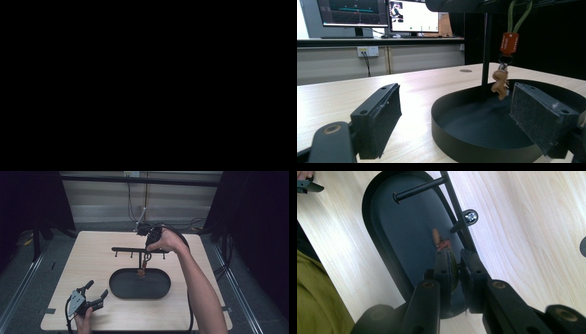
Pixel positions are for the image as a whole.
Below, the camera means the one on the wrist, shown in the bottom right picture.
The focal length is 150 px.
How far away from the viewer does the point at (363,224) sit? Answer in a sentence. Its depth is about 29.6 centimetres.
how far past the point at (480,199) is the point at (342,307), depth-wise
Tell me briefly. Something like 7.7 centimetres.
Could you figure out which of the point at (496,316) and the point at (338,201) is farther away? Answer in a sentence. The point at (338,201) is deeper.
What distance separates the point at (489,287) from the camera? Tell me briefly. Around 6.8 centimetres.
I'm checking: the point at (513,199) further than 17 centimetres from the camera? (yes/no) yes
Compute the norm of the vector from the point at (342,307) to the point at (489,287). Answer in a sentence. My estimate is 41.7 centimetres.
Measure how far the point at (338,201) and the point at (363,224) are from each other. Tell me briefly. Around 6.6 centimetres, point to point.
